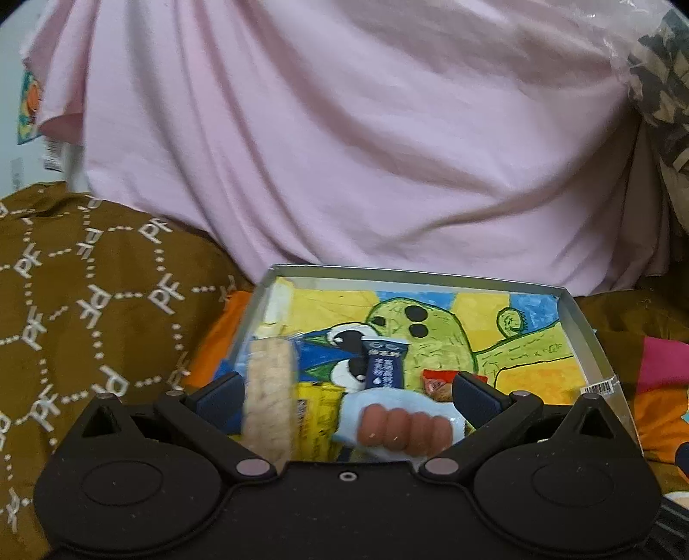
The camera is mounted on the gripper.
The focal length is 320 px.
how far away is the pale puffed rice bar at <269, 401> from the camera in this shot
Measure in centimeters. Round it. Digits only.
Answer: 21
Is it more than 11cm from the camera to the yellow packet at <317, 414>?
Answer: yes
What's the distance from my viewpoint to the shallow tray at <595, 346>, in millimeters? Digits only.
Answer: 263
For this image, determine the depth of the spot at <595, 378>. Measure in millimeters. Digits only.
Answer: 250
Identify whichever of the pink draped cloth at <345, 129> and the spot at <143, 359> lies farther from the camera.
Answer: pink draped cloth at <345, 129>
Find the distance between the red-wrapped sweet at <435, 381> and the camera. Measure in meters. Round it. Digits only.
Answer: 0.27
